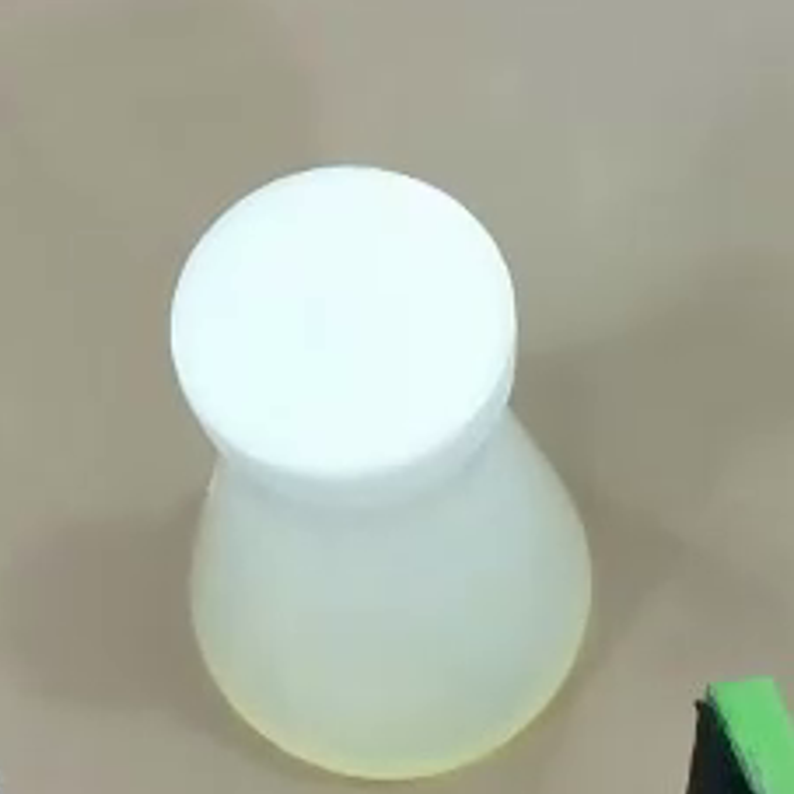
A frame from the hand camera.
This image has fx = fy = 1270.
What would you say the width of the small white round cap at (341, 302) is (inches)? 1.9
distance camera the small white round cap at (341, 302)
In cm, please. 18.2
